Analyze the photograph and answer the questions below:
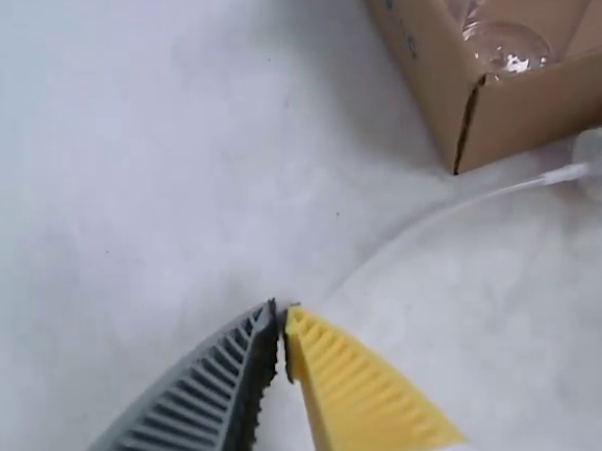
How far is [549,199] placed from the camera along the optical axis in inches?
6.44

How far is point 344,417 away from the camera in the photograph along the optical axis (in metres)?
0.091

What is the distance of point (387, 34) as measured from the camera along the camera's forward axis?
19.3 cm

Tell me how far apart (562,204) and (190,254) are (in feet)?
0.451

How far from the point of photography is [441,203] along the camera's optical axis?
17.0cm

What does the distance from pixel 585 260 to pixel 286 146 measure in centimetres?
11.7

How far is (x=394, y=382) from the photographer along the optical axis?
3.93 inches

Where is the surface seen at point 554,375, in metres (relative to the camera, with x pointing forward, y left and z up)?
(0.140, -0.077, -0.045)

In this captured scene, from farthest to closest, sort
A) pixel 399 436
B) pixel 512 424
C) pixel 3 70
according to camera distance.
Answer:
pixel 3 70 → pixel 512 424 → pixel 399 436

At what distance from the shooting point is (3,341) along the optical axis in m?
0.190

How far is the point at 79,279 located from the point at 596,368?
187 mm

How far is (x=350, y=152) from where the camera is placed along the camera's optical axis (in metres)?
0.186

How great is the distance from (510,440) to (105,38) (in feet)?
0.813

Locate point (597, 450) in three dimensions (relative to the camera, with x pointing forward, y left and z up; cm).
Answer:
(12.9, -8.4, -6.3)

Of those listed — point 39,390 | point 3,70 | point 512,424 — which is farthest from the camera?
point 3,70

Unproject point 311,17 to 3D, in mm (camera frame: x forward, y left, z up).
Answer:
(218, -5, 95)

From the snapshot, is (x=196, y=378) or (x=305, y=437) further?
(x=305, y=437)

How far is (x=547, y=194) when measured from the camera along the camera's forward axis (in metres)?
0.164

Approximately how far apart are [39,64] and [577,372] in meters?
0.273

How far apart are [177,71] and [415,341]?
0.161m

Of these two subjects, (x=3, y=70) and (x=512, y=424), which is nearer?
(x=512, y=424)

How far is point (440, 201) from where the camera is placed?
17.1 centimetres

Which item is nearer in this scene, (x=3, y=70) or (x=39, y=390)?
(x=39, y=390)
